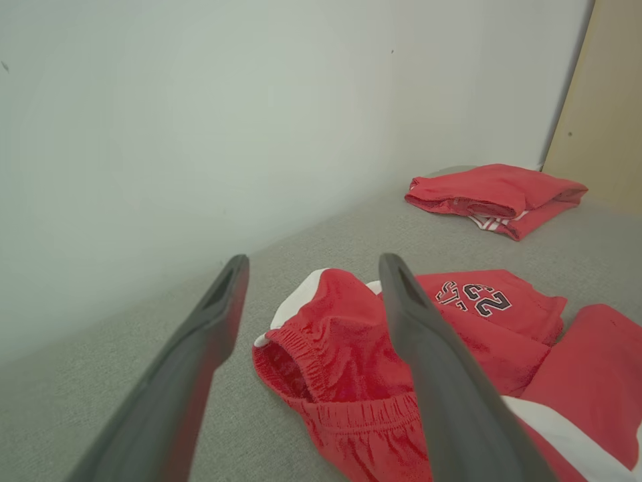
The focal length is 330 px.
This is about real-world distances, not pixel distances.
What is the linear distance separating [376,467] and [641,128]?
1242 millimetres

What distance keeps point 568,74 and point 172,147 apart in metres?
1.335

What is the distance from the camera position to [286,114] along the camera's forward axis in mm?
534

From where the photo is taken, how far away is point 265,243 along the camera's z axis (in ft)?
1.980

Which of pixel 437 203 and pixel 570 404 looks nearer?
pixel 570 404

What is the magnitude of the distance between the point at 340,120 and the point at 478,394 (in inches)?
23.44

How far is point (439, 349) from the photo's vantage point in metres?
0.078

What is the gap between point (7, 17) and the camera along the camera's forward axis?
30.2 cm

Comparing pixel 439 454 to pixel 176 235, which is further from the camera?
pixel 176 235

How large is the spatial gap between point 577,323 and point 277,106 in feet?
1.555

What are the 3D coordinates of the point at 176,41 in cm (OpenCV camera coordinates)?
(-18.1, -25.0, 40.3)

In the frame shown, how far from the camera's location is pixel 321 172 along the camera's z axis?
0.622m

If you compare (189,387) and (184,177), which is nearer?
(189,387)

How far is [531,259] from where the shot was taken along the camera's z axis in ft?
1.236

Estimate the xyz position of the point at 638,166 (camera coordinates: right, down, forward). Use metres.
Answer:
(0.942, -0.222, 0.949)

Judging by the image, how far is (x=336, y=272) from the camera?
0.281m

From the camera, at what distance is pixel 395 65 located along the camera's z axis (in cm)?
63.7

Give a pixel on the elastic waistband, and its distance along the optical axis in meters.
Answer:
(311,362), 0.230 meters
